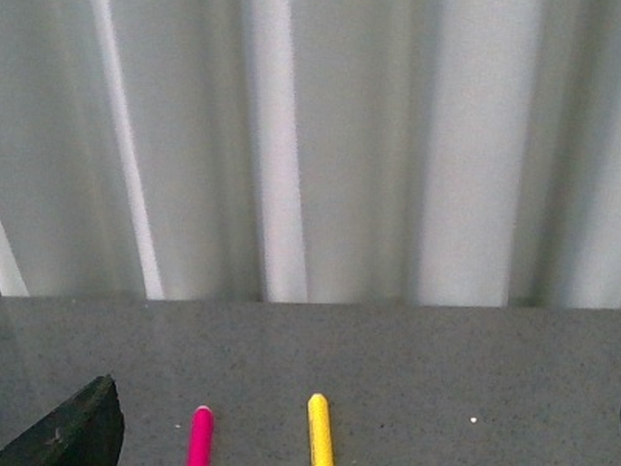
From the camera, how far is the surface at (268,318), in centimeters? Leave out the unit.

63.1

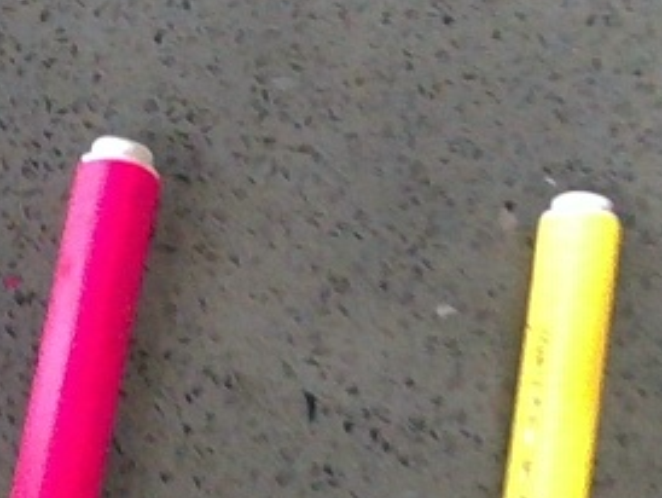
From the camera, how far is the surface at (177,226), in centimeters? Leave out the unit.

18.7

